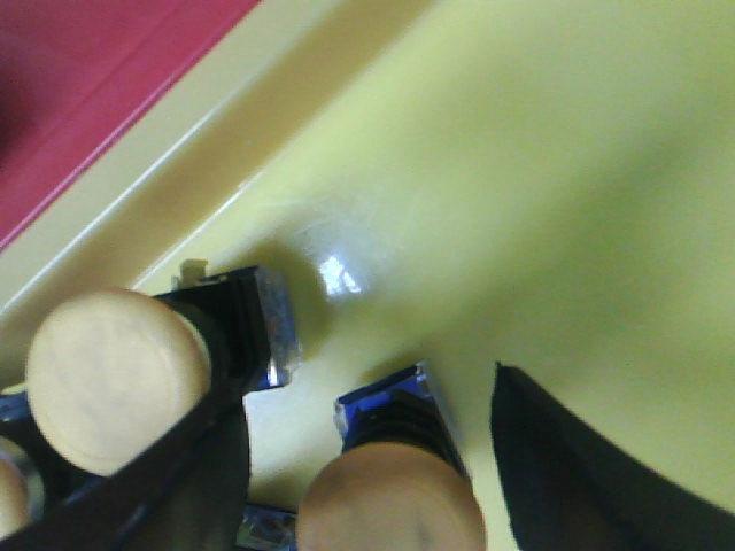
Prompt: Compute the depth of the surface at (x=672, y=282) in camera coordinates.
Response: Around 17.2 cm.

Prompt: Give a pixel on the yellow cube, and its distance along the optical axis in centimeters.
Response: There isn't a yellow cube in this view.

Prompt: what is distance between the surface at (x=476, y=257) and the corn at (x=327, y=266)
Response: I can't spot any corn.

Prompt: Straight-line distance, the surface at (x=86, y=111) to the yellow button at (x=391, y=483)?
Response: The distance is about 12.7 cm.

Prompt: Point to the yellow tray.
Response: (x=517, y=172)

